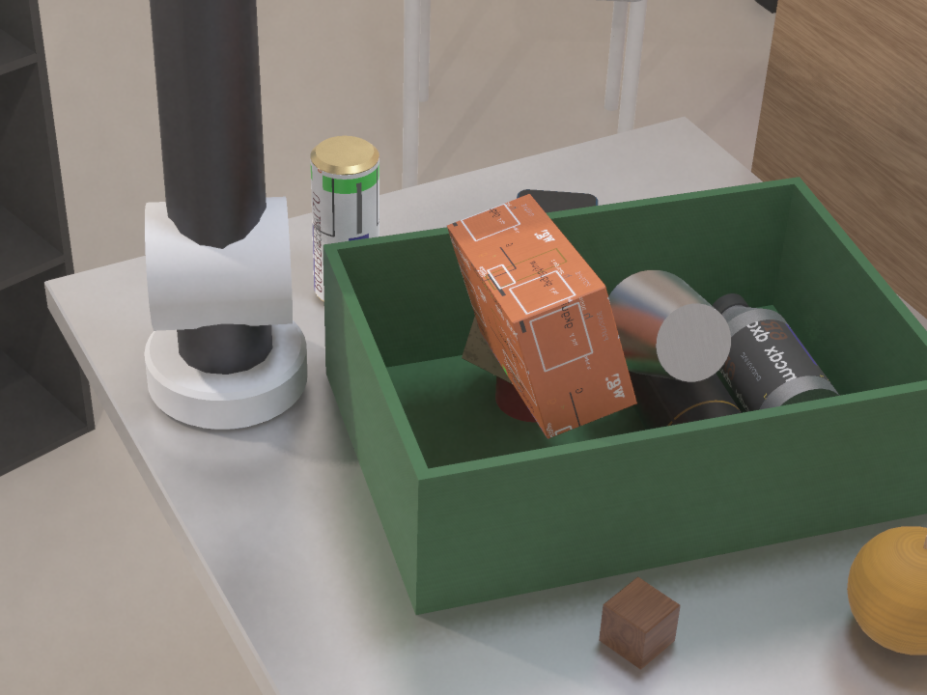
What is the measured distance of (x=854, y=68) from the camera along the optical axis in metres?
1.56

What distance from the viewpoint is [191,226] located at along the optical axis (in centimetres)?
119.0

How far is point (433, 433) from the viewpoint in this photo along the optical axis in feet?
4.14

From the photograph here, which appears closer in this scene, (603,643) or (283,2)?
(603,643)

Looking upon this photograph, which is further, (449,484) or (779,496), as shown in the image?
(779,496)

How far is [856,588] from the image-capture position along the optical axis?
1091mm

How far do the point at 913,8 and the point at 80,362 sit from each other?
757mm

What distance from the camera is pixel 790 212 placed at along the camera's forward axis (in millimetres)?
1344

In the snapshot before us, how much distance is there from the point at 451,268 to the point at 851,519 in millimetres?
342

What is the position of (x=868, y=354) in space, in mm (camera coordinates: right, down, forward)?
(296, 5, 1256)

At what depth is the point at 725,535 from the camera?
3.829ft

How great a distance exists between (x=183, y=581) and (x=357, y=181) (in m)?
1.20

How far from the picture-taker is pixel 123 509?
249.1cm

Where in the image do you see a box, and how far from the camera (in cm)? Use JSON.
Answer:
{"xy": [543, 315], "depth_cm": 105.8}

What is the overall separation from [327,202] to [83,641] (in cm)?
116.4

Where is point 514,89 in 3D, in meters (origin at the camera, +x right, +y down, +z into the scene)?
(0.103, -0.524, 3.487)

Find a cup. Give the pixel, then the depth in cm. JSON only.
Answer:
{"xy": [668, 327], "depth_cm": 113.5}

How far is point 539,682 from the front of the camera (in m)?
1.08

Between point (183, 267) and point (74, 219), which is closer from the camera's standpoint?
point (183, 267)
